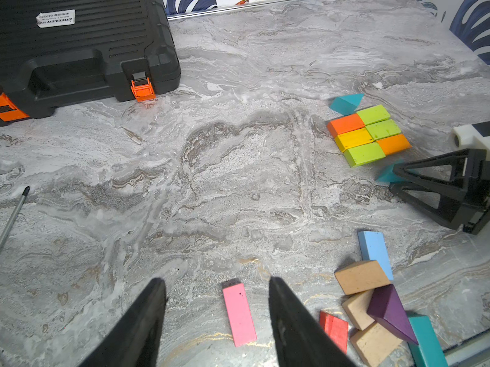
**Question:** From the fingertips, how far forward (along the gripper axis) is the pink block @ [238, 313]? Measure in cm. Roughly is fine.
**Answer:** Approx. 10 centimeters.

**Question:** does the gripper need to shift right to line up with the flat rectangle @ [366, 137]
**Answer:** yes

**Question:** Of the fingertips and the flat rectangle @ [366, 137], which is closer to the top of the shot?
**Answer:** The flat rectangle @ [366, 137] is nearer the top of the shot than the fingertips.

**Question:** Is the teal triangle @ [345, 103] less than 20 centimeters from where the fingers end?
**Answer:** no

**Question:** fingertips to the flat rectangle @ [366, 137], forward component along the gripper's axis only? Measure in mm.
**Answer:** It's 297 millimeters.

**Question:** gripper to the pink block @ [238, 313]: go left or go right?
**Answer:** Right!

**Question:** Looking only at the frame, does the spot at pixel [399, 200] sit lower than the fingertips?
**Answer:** No.

